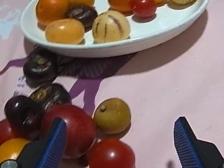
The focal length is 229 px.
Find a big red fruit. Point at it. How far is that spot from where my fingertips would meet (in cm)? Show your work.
Where the fingertips would meet: pixel (123, 127), depth ≈ 12.9 cm
Big red fruit: pixel (74, 130), depth ≈ 14.3 cm
Forward = object depth - fingertip depth = 14.3 - 12.9 = 1.4 cm
Right of the fingertips ≈ -3.2 cm
Down from the fingertips ≈ 0.7 cm
Distance = √(forward² + right² + down²) = √(1.4² + (-3.2)² + 0.7²) = 3.6 cm
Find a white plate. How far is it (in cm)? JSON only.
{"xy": [194, 17], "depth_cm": 21.6}
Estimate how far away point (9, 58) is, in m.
0.277
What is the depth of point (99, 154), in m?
0.136
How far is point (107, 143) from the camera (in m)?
0.141
